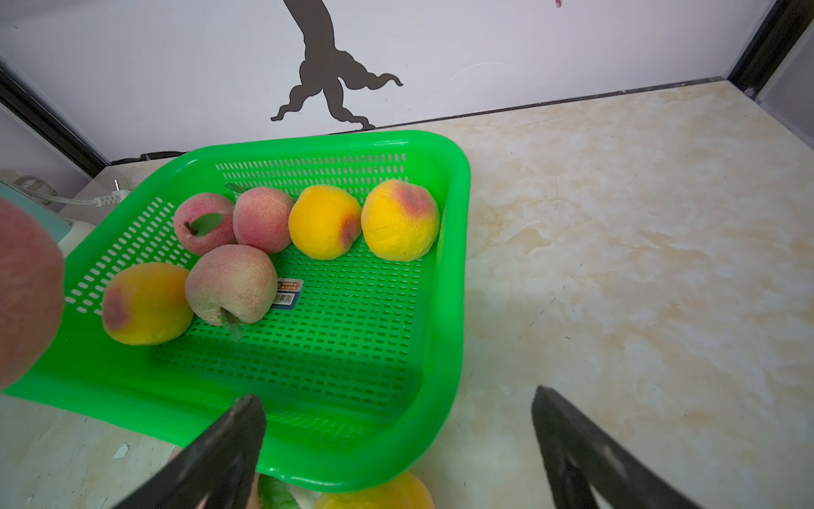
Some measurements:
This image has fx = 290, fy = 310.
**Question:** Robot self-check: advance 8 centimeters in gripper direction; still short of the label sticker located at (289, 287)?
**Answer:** Yes.

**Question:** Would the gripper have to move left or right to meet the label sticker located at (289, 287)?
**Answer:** left

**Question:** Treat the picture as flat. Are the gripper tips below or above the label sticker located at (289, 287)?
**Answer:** Below.

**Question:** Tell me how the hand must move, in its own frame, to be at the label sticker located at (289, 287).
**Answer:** Left 12.4 centimeters, then down 9.6 centimeters, then forward 20.6 centimeters.

